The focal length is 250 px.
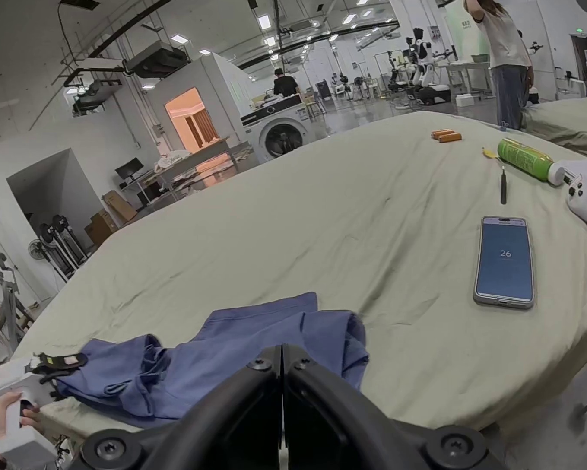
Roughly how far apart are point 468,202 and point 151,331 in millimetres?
607

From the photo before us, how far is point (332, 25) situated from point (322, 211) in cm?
959.3

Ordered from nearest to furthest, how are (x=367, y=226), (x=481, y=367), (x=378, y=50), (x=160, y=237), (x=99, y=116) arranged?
(x=481, y=367) < (x=367, y=226) < (x=160, y=237) < (x=99, y=116) < (x=378, y=50)

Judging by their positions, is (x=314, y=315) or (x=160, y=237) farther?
(x=160, y=237)

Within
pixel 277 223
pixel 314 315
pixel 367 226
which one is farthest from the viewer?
pixel 277 223

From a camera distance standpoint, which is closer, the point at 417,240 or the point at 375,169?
the point at 417,240

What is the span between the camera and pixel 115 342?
1.258 feet

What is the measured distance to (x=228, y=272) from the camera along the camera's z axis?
1.494 ft

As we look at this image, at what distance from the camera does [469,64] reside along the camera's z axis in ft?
10.337

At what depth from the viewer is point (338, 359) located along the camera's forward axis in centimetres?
21.9

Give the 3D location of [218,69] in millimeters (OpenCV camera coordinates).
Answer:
(-2056, -4674, 5697)

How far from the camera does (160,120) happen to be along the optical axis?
20.389 feet

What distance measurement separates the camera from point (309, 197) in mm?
608

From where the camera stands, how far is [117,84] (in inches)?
182.48

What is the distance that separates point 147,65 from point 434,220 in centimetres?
689.7

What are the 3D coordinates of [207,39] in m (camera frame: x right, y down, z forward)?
(-3.053, -7.157, 6.746)

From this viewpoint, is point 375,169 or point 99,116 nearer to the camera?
point 375,169

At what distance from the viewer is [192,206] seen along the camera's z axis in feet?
3.314

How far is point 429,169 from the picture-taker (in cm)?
49.8

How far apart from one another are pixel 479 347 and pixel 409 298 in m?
0.100

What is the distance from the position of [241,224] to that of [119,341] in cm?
40.5

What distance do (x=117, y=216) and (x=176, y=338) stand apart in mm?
6121

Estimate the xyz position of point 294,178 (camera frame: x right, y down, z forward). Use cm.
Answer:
(0.5, -18.1, 77.6)
